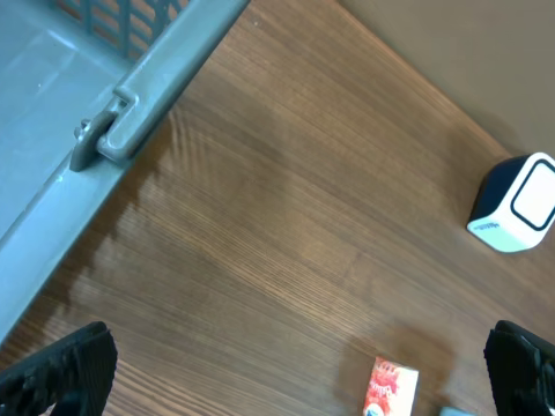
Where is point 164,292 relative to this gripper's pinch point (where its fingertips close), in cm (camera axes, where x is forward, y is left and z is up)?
(28.9, 11.8, -5.1)

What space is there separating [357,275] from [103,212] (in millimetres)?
290

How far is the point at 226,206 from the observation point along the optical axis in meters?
0.42

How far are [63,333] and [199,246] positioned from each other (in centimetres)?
14.4

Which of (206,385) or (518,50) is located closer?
(206,385)

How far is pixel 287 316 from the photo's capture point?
1.376ft

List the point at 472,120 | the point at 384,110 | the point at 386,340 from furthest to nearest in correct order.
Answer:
the point at 472,120 > the point at 384,110 > the point at 386,340

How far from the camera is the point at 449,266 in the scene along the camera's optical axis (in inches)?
19.66

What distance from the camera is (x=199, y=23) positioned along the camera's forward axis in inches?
8.46

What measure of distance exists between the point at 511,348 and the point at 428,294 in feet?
1.43

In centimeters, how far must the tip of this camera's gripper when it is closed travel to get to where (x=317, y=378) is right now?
36.4

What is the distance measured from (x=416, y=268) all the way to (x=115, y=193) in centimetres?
37.0

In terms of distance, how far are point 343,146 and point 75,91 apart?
0.30m

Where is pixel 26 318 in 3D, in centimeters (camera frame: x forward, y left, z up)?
(34.6, 22.2, -9.8)

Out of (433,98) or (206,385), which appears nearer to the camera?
(206,385)

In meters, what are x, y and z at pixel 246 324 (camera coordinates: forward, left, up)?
(0.405, 0.032, -0.124)

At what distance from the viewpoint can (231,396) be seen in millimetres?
389

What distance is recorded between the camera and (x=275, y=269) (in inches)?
16.66

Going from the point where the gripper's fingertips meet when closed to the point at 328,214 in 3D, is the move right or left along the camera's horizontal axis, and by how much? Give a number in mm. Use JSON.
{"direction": "right", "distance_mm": 57}

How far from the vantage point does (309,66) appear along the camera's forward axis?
18.74 inches

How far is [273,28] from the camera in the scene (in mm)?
468

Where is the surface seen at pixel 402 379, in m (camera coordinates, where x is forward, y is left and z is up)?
(0.410, -0.141, -0.193)

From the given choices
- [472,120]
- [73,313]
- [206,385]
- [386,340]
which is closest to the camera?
[73,313]

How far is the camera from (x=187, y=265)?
39.5 centimetres

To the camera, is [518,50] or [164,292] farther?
[518,50]

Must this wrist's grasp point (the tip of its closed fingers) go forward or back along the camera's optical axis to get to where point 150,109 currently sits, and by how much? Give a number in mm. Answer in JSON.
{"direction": "forward", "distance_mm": 106}

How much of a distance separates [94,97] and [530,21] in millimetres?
472
